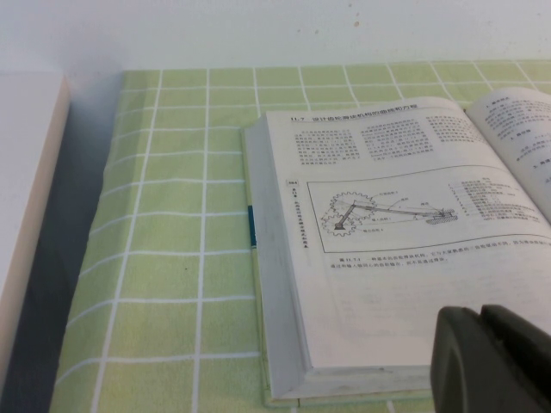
the white block located at (27, 215) camera depth	374 mm.
the surface at (233, 80) depth from viewpoint	536 mm.
the surface at (2, 364) depth	295 mm.
depth reading for the surface at (284, 113)	457 mm.
